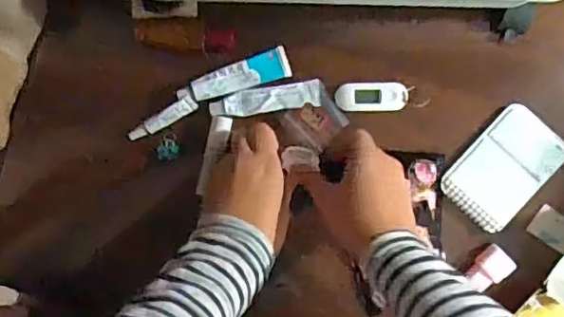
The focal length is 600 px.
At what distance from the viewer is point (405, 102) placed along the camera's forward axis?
538mm

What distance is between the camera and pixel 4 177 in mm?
564

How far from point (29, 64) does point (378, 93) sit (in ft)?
1.06

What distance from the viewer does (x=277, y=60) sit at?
1.808ft

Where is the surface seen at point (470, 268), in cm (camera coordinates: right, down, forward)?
(16.4, 9.6, 52.6)

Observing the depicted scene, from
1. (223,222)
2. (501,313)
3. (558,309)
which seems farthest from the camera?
(558,309)

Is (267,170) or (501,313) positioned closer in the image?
(501,313)

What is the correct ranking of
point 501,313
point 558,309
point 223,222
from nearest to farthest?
1. point 501,313
2. point 223,222
3. point 558,309

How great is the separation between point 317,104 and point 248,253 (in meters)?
0.16

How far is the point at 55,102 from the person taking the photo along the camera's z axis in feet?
1.89

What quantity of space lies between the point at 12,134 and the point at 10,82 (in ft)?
0.16

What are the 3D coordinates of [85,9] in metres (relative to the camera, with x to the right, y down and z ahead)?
(-0.184, -0.140, 0.566)

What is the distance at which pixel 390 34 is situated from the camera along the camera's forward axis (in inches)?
21.53

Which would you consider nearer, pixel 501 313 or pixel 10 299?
pixel 501 313

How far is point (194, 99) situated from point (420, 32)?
21.2cm

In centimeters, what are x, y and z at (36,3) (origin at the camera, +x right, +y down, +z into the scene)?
(-22.4, -14.2, 55.1)

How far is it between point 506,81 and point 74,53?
40.0cm

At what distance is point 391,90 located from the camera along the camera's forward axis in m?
0.54

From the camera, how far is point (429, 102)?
544 millimetres

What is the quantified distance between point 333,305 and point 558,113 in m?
0.27

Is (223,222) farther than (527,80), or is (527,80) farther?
(527,80)

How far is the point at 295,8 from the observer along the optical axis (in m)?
0.55

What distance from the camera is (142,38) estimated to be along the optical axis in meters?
0.54
